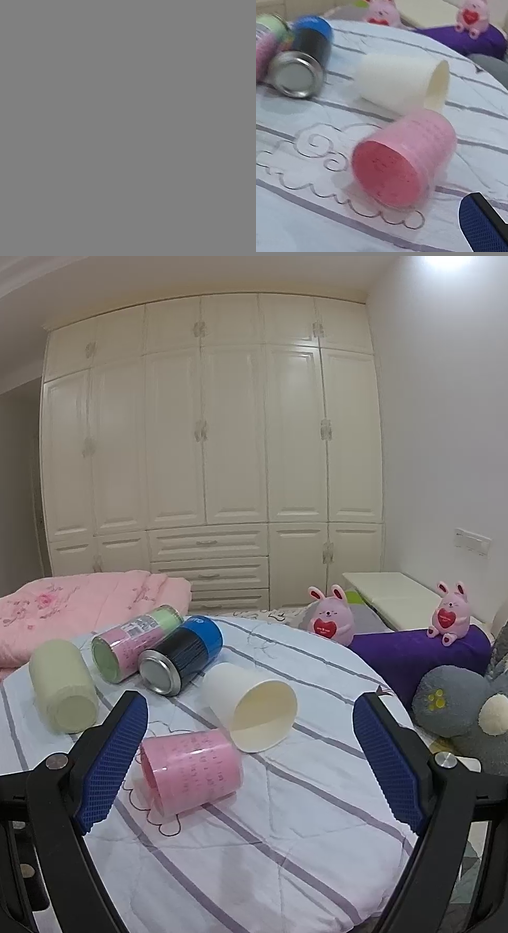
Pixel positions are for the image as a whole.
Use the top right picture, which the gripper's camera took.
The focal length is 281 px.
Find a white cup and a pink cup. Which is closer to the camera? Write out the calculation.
White cup: at (402, 84), depth ≈ 25.9 cm
Pink cup: at (402, 157), depth ≈ 18.3 cm
Compare the depths: 18.3 < 25.9
Closer to the camera: pink cup
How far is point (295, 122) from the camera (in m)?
0.293
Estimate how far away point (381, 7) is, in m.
0.690
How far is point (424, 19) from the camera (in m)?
1.204
